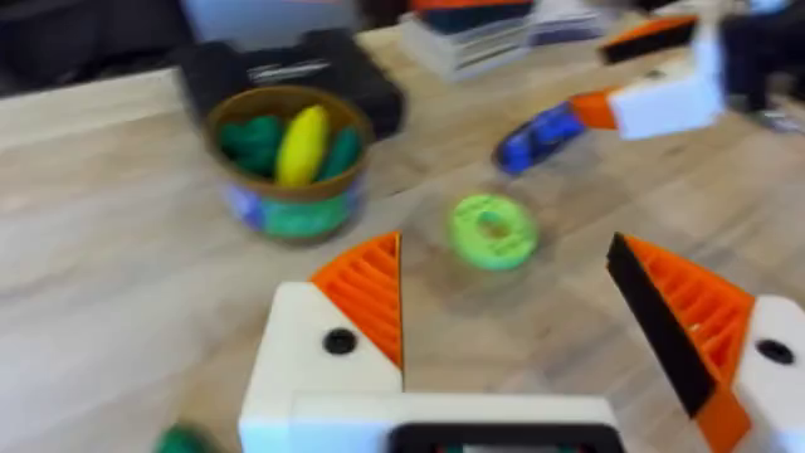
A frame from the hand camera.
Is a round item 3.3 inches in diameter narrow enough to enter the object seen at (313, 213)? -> yep
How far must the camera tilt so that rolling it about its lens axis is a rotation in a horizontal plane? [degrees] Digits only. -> 40
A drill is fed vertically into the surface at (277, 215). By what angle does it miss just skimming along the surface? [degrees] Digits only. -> 4
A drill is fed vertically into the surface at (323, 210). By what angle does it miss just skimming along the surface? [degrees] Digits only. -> 3
